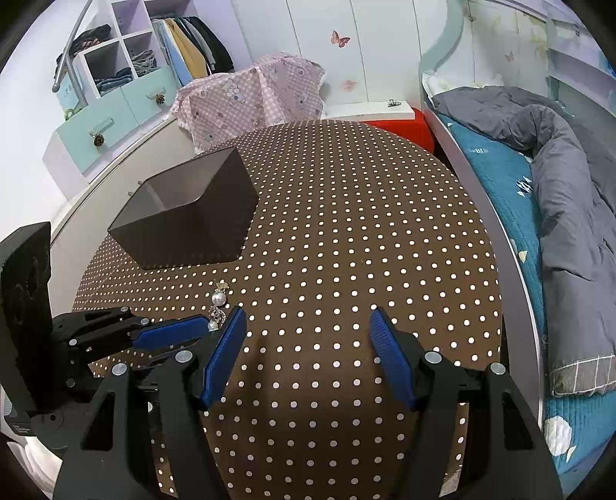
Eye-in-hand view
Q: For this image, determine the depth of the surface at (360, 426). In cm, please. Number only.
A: 9.8
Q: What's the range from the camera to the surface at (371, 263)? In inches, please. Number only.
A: 6.5
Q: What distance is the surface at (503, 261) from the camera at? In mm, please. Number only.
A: 480
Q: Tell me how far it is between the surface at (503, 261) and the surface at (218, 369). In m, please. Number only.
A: 0.692
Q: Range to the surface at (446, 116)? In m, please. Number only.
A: 0.920
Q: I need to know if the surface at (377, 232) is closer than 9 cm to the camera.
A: no
